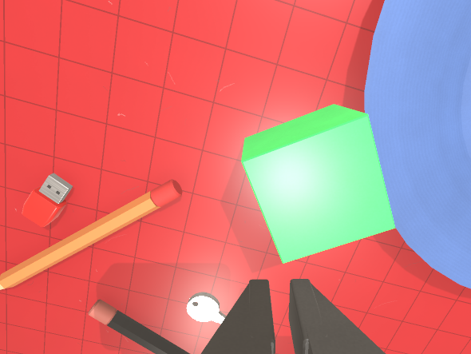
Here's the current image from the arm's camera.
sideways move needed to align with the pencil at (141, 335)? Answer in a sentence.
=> For the fingers to line up with the pencil at (141, 335), the hand should shift 8.1 centimetres left.
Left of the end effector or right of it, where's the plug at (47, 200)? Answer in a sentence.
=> Relative to my fingers, the plug at (47, 200) is on my left.
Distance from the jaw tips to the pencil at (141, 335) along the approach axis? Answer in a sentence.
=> Counting only the direction the gripper points, the pencil at (141, 335) is ahead of the jaw tips by 6.8 centimetres.
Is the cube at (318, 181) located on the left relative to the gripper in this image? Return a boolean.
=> false
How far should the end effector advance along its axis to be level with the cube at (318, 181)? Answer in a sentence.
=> Projected onto the approach axis, the distance from the fingertips to the cube at (318, 181) comes to 2.2 centimetres.
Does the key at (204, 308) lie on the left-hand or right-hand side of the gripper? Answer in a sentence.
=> The side of the gripper that the key at (204, 308) is on is the left.
